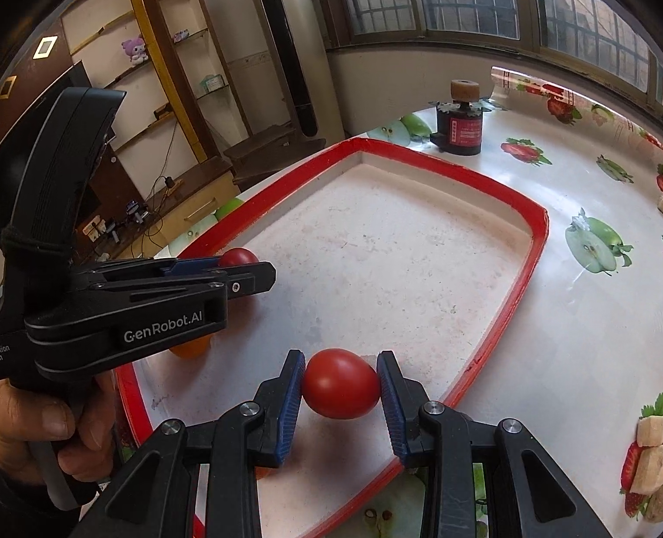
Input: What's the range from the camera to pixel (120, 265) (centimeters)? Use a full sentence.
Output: The range from the camera to pixel (120, 265) is 12.5 centimeters.
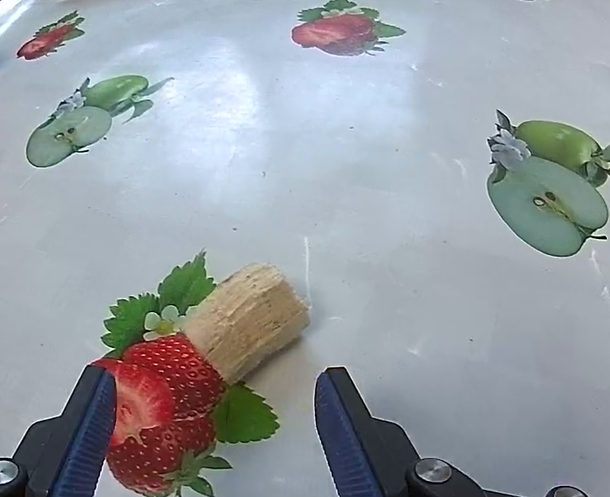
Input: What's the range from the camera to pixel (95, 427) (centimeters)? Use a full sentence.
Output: The range from the camera to pixel (95, 427) is 9.3 centimeters.
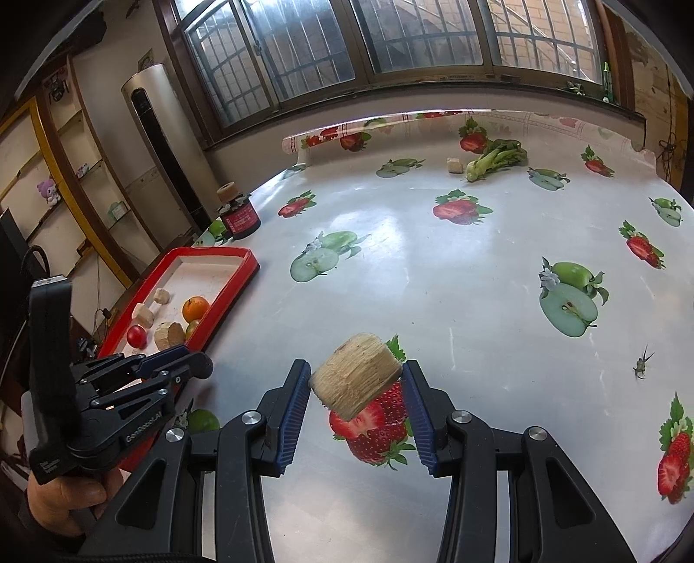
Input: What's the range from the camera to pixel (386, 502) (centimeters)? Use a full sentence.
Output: The range from the camera to pixel (386, 502) is 12.4 centimeters.
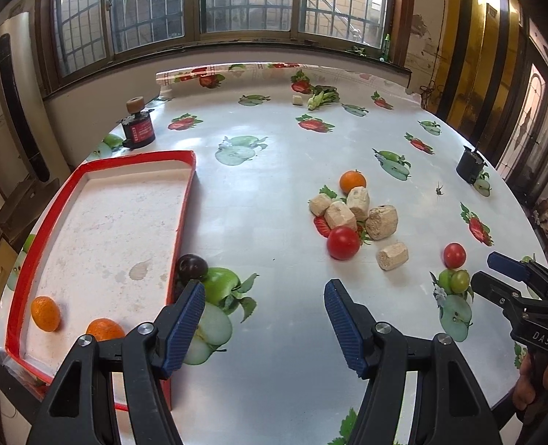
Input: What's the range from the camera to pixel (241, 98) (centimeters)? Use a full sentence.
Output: The range from the camera to pixel (241, 98) is 51.4 centimeters.
